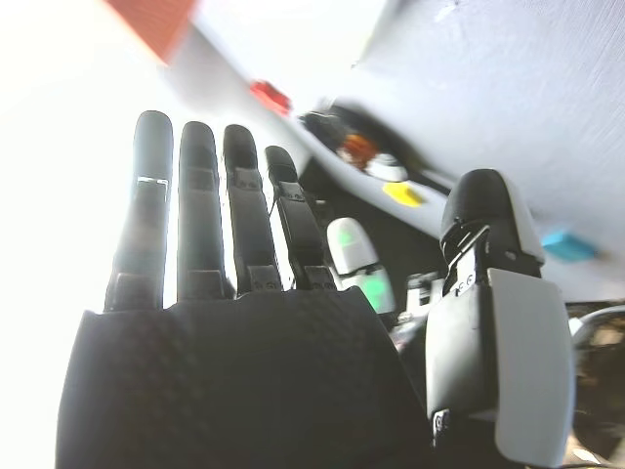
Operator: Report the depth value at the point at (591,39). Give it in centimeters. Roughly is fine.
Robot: 13 centimeters from the camera.
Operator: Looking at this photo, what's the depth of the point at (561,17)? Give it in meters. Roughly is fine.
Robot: It's about 0.13 meters away.
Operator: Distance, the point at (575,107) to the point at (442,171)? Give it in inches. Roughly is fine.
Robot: That's roughly 8 inches.
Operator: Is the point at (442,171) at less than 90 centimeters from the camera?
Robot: yes
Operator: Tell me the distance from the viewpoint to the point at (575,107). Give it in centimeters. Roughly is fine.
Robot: Maybe 17 centimeters.
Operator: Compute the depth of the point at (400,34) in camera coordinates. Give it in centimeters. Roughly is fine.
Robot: About 20 centimeters.
